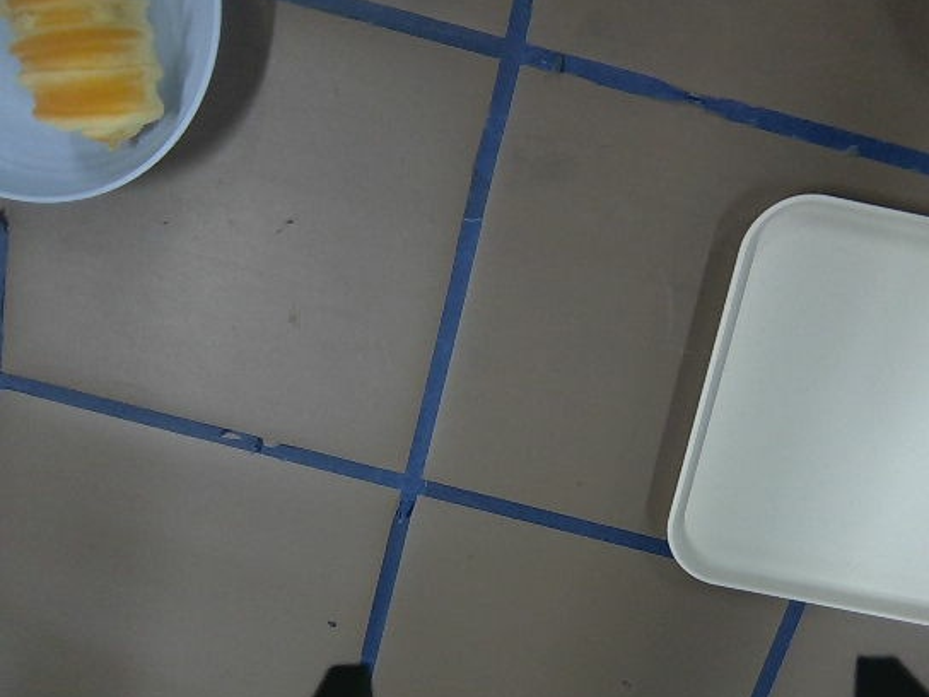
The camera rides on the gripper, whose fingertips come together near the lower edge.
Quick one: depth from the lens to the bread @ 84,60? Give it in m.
0.357
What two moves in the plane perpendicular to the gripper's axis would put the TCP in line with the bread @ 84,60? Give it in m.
0.223 left; 0.184 up
